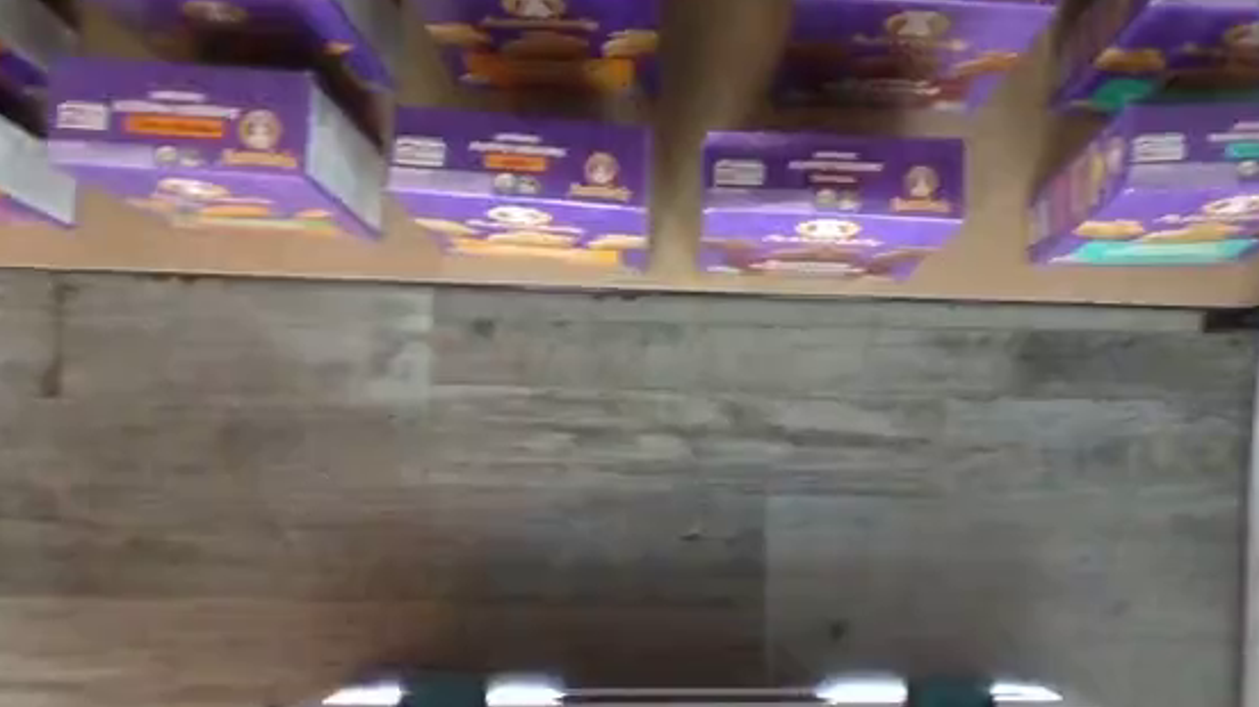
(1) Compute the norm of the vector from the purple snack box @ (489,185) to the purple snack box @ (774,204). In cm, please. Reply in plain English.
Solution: The distance is about 15.2 centimetres.
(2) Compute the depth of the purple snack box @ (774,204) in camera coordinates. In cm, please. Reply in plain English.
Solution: Estimated at 73.2 centimetres.
